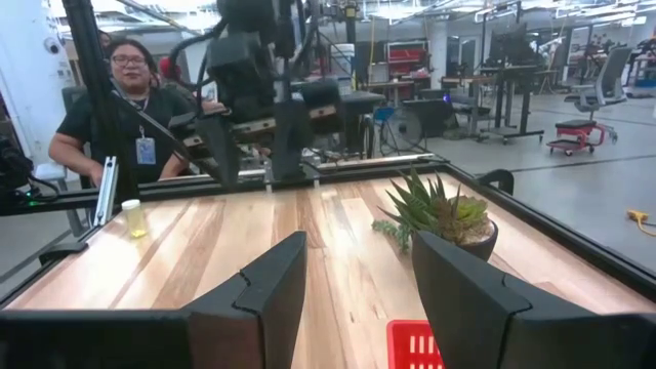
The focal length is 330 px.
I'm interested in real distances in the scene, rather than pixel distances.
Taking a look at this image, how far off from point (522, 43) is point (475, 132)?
115.0 cm

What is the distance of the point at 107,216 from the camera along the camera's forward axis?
2.142 ft

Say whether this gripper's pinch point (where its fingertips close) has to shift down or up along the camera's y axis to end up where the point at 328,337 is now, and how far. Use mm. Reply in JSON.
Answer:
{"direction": "down", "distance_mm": 133}

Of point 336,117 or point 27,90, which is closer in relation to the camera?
point 336,117

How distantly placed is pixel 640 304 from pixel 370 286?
28.2 centimetres

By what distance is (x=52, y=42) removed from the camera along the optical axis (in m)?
3.21

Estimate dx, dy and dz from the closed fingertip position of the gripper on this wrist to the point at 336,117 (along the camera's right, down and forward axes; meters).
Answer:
(-0.003, -0.091, 0.237)

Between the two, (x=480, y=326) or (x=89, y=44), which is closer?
(x=480, y=326)

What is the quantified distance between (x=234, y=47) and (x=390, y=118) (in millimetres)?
3658

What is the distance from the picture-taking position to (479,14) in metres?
3.93

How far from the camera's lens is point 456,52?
4.07 m

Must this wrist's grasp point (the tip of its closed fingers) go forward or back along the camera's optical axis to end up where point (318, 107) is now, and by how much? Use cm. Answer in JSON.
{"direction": "forward", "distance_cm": 22.7}

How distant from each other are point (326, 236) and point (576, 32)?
4.74 meters

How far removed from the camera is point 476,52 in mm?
4041

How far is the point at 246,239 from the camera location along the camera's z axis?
0.54 m

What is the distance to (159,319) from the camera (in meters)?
0.04

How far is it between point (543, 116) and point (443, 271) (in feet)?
16.48

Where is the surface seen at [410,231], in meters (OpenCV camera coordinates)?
(0.104, 0.057, 0.427)

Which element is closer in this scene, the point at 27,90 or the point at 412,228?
the point at 412,228

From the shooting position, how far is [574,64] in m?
3.90

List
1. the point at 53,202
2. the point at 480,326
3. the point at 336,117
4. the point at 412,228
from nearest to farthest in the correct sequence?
the point at 480,326 → the point at 336,117 → the point at 412,228 → the point at 53,202

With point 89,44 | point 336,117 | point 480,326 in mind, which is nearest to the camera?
point 480,326

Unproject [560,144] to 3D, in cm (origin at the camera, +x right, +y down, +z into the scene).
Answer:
(263.2, -48.9, 376.1)

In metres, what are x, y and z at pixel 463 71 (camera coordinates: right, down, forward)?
(1.672, -1.435, 4.113)

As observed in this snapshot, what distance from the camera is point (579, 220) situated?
91.48 inches

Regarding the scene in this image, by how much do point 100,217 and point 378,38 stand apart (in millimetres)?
3982

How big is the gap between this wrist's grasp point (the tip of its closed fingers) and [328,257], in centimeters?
37.7
